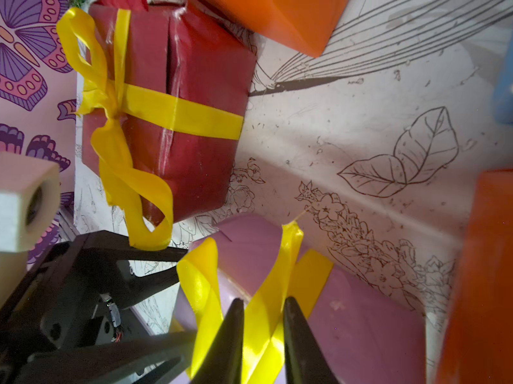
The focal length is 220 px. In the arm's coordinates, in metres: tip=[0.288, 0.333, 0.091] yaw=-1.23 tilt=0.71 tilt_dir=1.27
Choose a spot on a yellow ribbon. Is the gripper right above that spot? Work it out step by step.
Yellow ribbon: pixel (298, 280)
Where the gripper would land: (263, 311)
Error right in the image ≈ 0.001 m
Error up in the image ≈ 0.000 m
Image right, in the arm's axes = (cos(yaw), sin(yaw)) = (cos(-1.23), sin(-1.23)) = (0.334, -0.942)
Image up, in the arm's axes = (-sin(yaw), cos(yaw)) = (0.942, 0.334)
Move = error right · image right + error up · image up = 0.001 · (0.334, -0.942) + 0.000 · (0.942, 0.334) = (0.000, -0.001) m
New position = tip + move = (0.288, 0.333) + (0.000, -0.001) = (0.288, 0.332) m
Distance to move = √(0.000² + (-0.001)²) = 0.001 m
Lined up (within 0.02 m)? 0.001 < 0.02, so yes
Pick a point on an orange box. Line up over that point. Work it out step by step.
Orange box: pixel (298, 23)
Where the gripper would land: (263, 311)
Error right in the image ≈ -0.003 m
Error up in the image ≈ 0.134 m
Image right, in the arm's axes = (cos(yaw), sin(yaw)) = (cos(-1.23), sin(-1.23)) = (0.334, -0.942)
Image up, in the arm's axes = (-sin(yaw), cos(yaw)) = (0.942, 0.334)
Move = error right · image right + error up · image up = -0.003 · (0.334, -0.942) + 0.134 · (0.942, 0.334) = (0.125, 0.048) m
New position = tip + move = (0.288, 0.333) + (0.125, 0.048) = (0.413, 0.381) m
Distance to move = √(0.125² + 0.048²) = 0.134 m
Already lined up (within 0.02 m)? 0.134 ≥ 0.02, so no
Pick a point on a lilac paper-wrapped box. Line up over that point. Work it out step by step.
Lilac paper-wrapped box: pixel (369, 333)
Where the gripper would land: (263, 311)
Error right in the image ≈ 0.038 m
Error up in the image ≈ -0.017 m
Image right, in the arm's axes = (cos(yaw), sin(yaw)) = (cos(-1.23), sin(-1.23)) = (0.334, -0.942)
Image up, in the arm's axes = (-sin(yaw), cos(yaw)) = (0.942, 0.334)
Move = error right · image right + error up · image up = 0.038 · (0.334, -0.942) + (-0.017) · (0.942, 0.334) = (-0.003, -0.041) m
New position = tip + move = (0.288, 0.333) + (-0.003, -0.041) = (0.285, 0.292) m
Distance to move = √((-0.003)² + (-0.041)²) = 0.041 m
Already lined up (within 0.02 m)? 0.041 ≥ 0.02, so no
